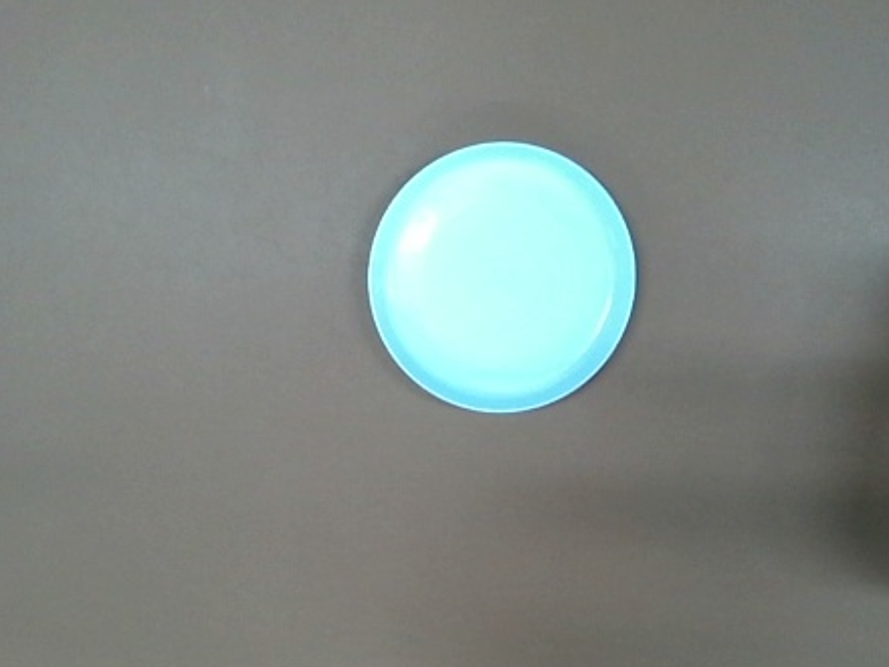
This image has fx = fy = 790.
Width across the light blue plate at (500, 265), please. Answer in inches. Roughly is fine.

7 inches

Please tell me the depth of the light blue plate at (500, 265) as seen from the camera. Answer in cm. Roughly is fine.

55 centimetres

